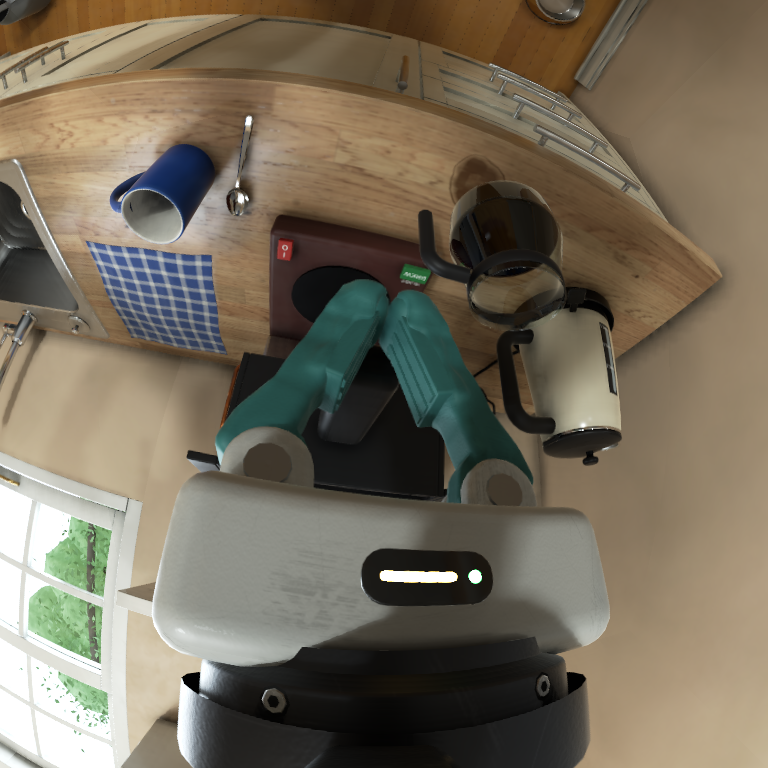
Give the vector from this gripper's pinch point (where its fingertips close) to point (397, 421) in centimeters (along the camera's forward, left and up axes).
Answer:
(8.6, -0.8, -4.6)

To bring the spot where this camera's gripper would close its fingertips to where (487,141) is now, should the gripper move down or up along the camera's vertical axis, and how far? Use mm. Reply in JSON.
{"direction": "up", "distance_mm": 222}

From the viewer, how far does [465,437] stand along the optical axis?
0.09 m

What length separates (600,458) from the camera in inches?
26.05

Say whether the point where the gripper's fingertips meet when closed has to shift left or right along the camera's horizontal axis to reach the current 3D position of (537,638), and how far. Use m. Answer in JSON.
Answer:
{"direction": "right", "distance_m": 0.023}

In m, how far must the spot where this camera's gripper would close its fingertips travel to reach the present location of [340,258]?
0.33

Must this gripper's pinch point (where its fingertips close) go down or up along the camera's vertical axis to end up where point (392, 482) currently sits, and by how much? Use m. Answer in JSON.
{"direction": "down", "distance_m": 0.078}

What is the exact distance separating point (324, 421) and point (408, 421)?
6.0 cm

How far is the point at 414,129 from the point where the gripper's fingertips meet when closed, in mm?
293

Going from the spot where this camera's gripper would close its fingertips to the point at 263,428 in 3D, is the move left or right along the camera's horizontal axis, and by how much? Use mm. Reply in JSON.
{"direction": "left", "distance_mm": 24}

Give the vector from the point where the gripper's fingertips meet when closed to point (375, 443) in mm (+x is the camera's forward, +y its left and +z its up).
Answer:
(77, 5, -57)

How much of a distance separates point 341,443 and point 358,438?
0.055 ft

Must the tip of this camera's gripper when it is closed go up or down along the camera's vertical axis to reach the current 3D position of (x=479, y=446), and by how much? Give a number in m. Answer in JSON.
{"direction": "down", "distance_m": 0.040}

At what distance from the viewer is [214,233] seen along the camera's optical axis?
0.43m

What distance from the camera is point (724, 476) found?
36.8 centimetres

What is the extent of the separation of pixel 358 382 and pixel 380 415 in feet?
0.27

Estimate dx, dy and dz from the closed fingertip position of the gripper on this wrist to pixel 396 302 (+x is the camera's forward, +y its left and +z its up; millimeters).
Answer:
(-11, -4, 0)

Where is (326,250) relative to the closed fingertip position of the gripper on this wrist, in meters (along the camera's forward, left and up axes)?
(0.292, 0.069, 0.135)

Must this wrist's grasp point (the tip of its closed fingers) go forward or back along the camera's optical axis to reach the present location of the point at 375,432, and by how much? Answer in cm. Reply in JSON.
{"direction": "forward", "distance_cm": 8.0}

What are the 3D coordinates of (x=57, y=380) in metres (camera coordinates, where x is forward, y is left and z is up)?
(0.629, 0.788, 0.008)
